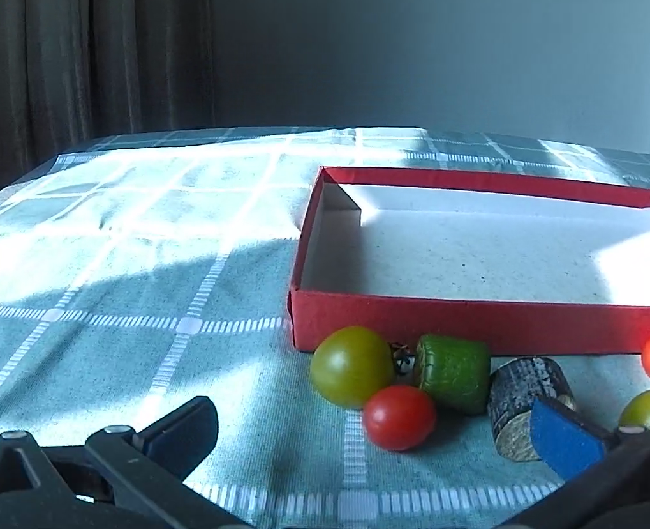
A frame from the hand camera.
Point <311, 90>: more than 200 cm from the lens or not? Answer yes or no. No.
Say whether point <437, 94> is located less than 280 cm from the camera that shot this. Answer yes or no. Yes.
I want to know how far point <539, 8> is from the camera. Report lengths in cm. 94.5
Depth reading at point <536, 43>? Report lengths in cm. 98.7
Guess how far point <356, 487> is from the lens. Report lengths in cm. 15.4
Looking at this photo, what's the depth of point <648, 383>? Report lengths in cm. 19.5
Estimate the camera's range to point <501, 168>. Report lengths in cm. 48.9
